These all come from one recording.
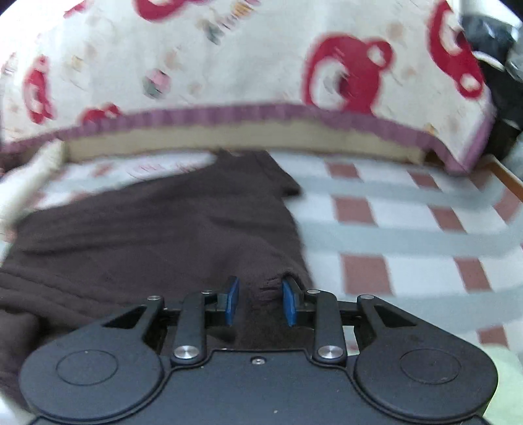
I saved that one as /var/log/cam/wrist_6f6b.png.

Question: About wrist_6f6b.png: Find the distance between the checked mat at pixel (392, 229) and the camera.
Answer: 35.5 cm

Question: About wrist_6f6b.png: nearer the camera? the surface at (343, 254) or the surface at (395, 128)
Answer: the surface at (343, 254)

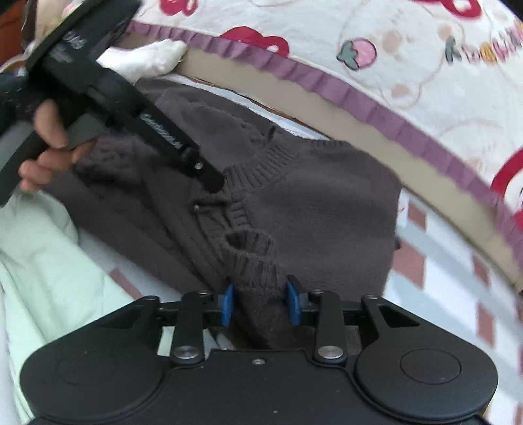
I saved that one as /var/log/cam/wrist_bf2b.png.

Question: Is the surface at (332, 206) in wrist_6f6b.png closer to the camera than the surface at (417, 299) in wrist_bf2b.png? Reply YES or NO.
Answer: NO

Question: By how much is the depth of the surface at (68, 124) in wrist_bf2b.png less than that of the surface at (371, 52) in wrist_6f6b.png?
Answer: 24.6 cm

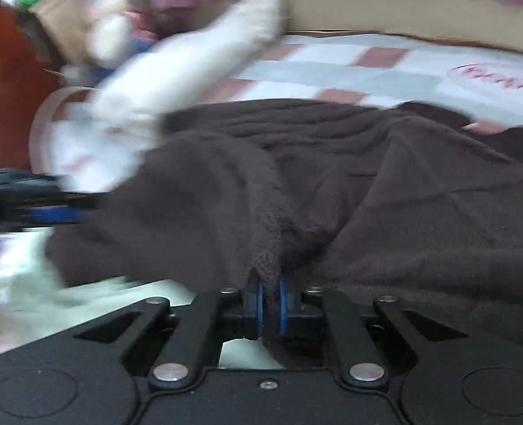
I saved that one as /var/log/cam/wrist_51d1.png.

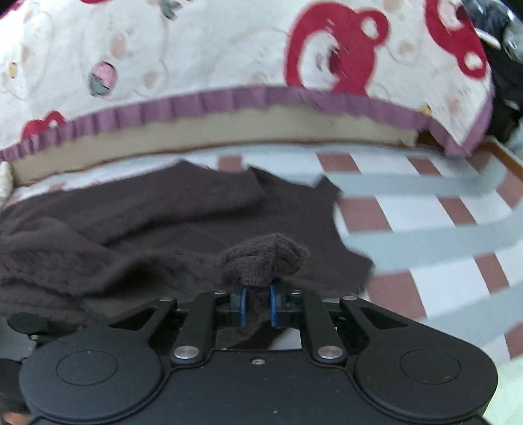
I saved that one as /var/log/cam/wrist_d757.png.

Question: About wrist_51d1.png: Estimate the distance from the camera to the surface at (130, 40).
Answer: 66.2 cm

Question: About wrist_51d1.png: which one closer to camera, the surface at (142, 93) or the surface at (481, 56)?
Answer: the surface at (481, 56)

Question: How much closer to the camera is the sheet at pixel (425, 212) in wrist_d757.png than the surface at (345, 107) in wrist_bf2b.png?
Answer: 6.8 cm

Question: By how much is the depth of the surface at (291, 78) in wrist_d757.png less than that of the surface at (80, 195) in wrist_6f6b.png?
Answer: 10.7 cm

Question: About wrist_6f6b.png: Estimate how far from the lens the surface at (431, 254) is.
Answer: 31.1 cm

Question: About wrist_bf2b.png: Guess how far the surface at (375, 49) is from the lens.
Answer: 31.0 cm

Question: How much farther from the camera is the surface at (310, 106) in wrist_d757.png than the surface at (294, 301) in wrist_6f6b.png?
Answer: 31.2 cm

